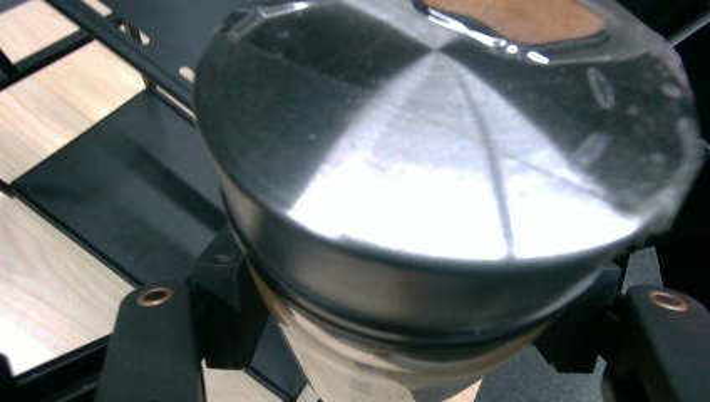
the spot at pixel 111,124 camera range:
49.3 centimetres
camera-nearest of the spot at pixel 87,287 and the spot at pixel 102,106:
the spot at pixel 87,287
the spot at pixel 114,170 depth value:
47.4 centimetres
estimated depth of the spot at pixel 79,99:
49.2 centimetres
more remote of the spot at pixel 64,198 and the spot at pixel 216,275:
the spot at pixel 64,198
